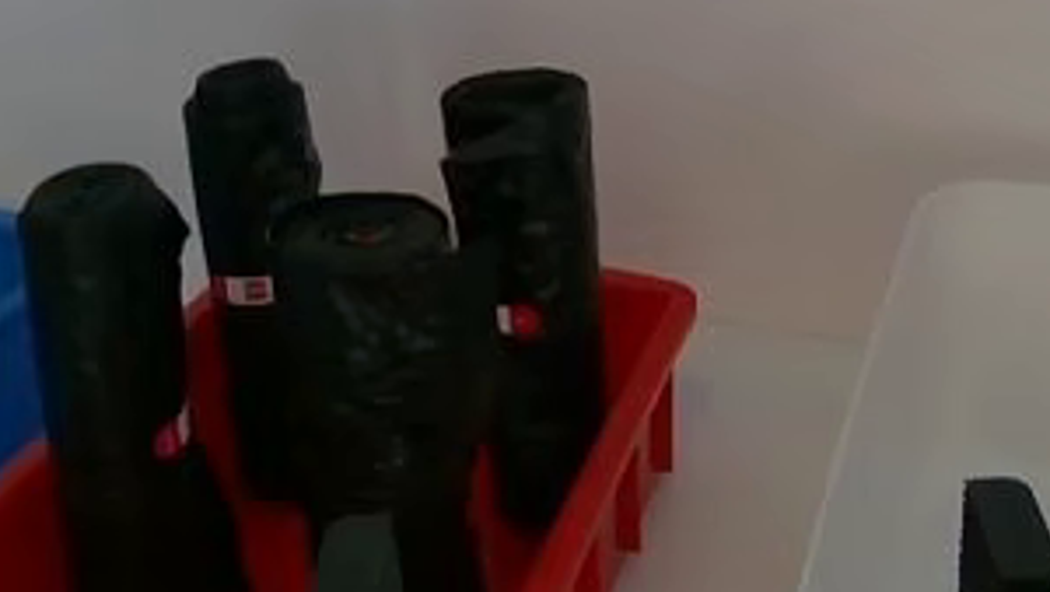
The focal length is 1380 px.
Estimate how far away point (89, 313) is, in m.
0.360
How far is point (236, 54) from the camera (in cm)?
65.1
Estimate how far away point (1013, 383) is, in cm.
50.2
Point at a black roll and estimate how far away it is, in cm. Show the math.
Pixel: (152, 562)
Opposite edges: (49, 434), (187, 415)
Size in the image = √((187 − 49)² + (434 − 415)²) = 139 px
True size ≈ 3.6 cm
Depth = focal length × true size ÷ size in the image = 1380 × 3.6 ÷ 139 = 35.7 cm
